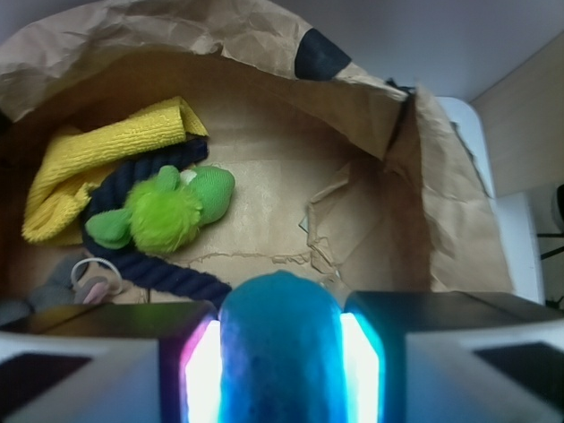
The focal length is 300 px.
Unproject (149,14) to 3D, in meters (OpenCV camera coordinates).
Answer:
(-0.054, -0.080, 0.113)

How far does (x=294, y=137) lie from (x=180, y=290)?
0.124 meters

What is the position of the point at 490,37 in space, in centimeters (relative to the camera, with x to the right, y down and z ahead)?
(12.3, -10.3, 16.5)

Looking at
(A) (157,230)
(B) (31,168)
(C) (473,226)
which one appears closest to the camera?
(C) (473,226)

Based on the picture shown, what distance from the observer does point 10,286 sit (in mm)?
162

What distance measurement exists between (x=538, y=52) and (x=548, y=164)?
0.069 m

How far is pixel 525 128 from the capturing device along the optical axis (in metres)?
0.185

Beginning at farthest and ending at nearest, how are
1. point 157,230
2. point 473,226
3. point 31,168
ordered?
point 31,168, point 157,230, point 473,226

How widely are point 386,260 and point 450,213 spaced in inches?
4.15

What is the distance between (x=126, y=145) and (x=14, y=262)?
111 mm

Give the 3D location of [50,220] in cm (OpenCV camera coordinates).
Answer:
(-11.4, 0.4, 13.6)

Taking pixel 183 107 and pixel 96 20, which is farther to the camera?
pixel 183 107

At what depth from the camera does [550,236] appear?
0.222m

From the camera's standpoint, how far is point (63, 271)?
0.164 meters

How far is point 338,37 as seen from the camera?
0.166m

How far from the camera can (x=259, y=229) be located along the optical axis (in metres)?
0.193

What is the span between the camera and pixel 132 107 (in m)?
0.173

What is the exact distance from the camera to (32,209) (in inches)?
5.42

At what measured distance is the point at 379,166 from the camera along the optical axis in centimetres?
20.7

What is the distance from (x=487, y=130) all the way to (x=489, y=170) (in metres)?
0.030

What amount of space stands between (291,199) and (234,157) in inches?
1.88

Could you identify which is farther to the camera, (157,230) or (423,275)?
(423,275)

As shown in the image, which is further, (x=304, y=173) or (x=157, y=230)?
(x=304, y=173)
